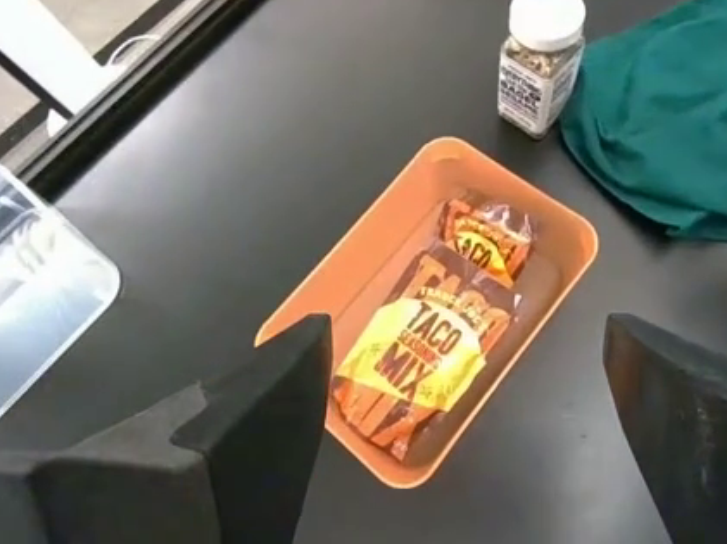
Query: Which is the farther of the green cloth at pixel (719, 126) and the orange bin at pixel (342, 290) from the gripper's fingertips?
1) the green cloth
2) the orange bin
Result: 1) the green cloth
Query: Relative to the green cloth at pixel (719, 126), is the white-capped jar on the left or the right in the image?
1) left
2) right
Result: 1) left
Query: For moving the white-capped jar to the orange bin at pixel (342, 290), state the direction in the image: up or down.
1) down
2) up
Result: 1) down
